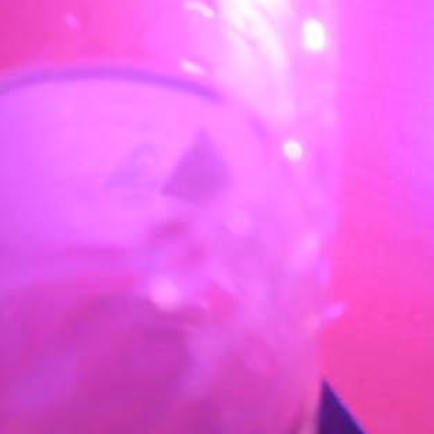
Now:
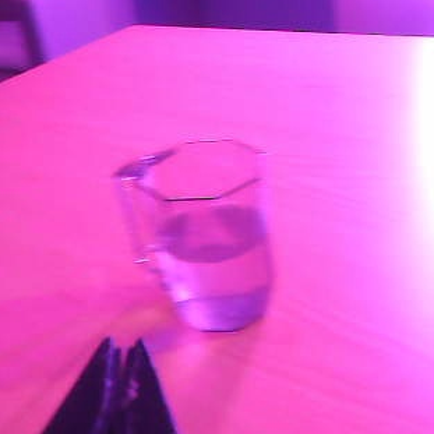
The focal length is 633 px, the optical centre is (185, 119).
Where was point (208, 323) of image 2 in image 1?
out of view
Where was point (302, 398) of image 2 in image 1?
out of view
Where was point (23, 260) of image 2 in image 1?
out of view
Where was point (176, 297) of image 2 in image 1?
out of view
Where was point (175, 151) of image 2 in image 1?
out of view
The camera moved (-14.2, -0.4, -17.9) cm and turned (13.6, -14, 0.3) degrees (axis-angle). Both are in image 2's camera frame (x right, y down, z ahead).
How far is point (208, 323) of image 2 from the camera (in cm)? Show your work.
In image 1: out of view, so can't triangulate
Estimated depth ≈ 39.8 cm
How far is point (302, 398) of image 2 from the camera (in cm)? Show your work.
In image 1: out of view, so can't triangulate
Estimated depth ≈ 34.7 cm
